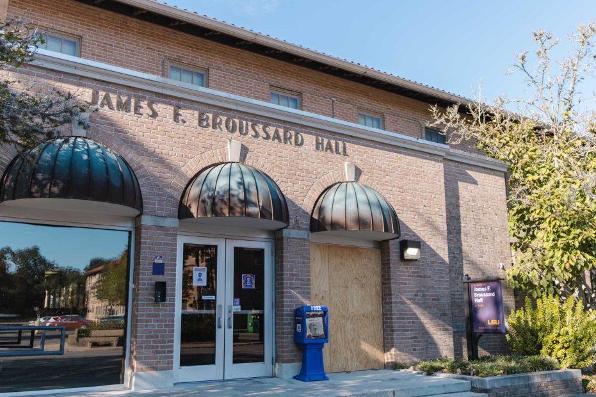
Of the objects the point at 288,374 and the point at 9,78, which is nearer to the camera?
the point at 9,78

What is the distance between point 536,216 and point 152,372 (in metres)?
10.1

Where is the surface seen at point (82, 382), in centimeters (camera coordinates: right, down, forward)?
(-342, 292, 831)

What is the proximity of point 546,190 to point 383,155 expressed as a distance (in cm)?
435

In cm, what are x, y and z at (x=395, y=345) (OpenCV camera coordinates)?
(211, 319, 1153)

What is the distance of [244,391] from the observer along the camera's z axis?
8.44 meters

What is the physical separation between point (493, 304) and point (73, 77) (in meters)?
9.11

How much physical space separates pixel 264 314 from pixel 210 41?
6.69 metres

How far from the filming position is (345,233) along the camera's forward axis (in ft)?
37.3

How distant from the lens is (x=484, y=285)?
11284 mm

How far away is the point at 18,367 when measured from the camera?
25.8 feet

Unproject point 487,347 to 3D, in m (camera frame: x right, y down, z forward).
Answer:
(4.88, 3.84, 13.72)

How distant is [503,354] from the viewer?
45.7 feet

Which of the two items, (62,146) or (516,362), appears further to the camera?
(516,362)

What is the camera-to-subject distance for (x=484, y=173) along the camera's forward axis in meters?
15.0

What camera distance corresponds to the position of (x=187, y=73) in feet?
41.4

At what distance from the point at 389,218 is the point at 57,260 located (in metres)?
6.31

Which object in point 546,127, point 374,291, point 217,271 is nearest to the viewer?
point 217,271

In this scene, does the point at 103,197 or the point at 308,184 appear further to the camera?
the point at 308,184

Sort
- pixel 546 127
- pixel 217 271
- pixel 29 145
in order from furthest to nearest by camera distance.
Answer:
pixel 546 127 > pixel 217 271 > pixel 29 145

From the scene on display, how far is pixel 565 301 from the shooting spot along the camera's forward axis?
13236mm

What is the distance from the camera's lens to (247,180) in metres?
9.30

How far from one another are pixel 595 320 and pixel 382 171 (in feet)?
18.3
